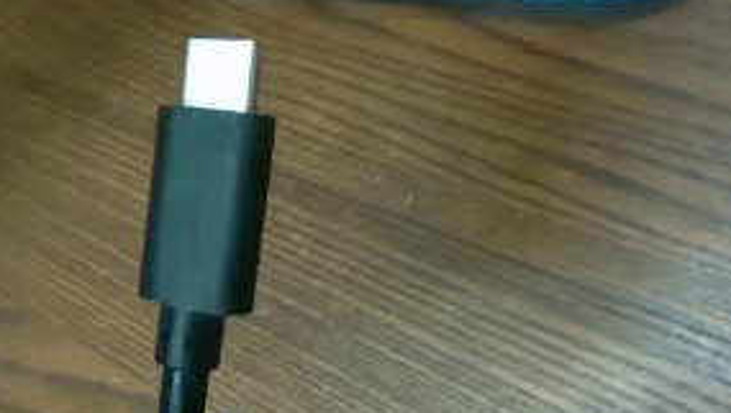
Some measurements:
Give a pixel on the charger, and its distance along the optical axis in centimeters.
Answer: (209,203), 7.9 cm
